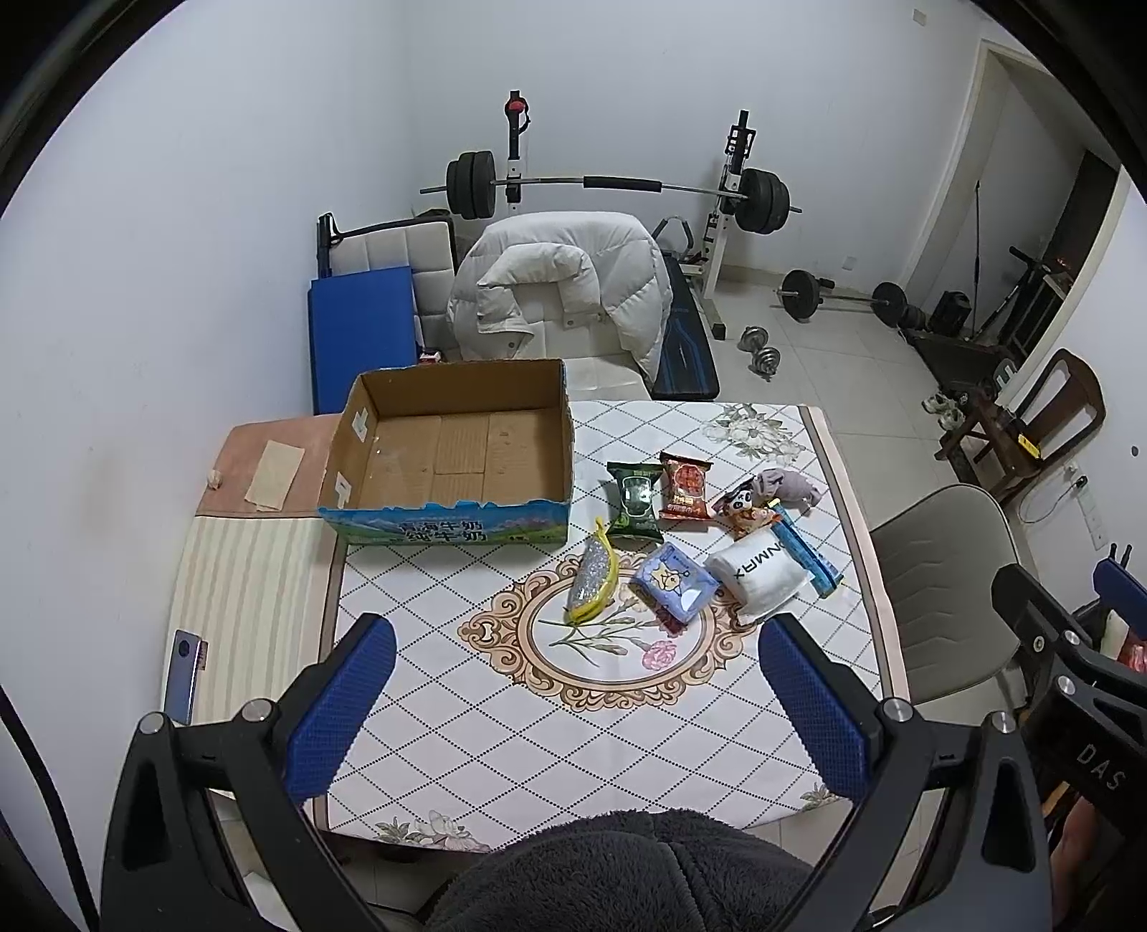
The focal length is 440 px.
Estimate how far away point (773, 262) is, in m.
2.12
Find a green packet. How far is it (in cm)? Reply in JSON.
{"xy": [639, 480], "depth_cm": 59.1}
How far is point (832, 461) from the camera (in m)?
0.67
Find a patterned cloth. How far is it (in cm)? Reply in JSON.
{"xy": [511, 723], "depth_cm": 45.3}
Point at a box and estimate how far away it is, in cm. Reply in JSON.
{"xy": [451, 451], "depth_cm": 65.0}
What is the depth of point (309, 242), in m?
0.86
